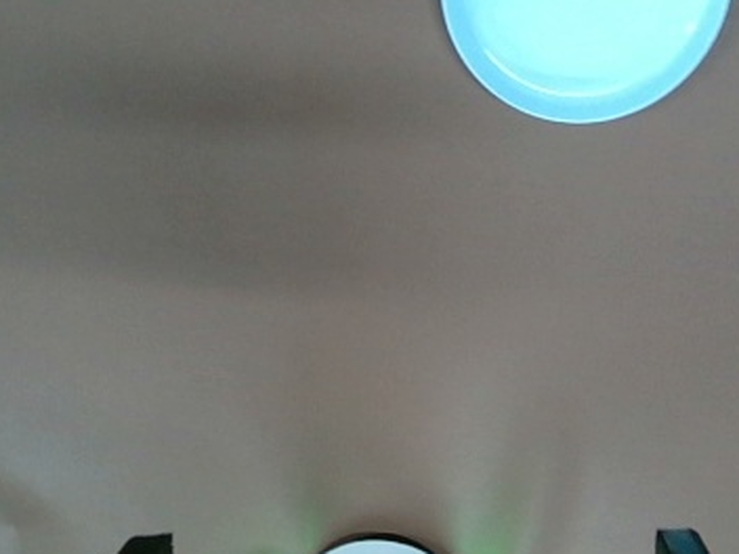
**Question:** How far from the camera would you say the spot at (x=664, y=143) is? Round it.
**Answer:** 56 centimetres

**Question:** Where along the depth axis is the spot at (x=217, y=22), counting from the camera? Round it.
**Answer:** 56 centimetres

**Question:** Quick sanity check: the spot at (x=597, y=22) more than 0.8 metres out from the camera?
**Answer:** No

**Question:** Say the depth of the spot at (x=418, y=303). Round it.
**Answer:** 65 centimetres

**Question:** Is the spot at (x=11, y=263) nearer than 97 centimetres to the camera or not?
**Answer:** Yes

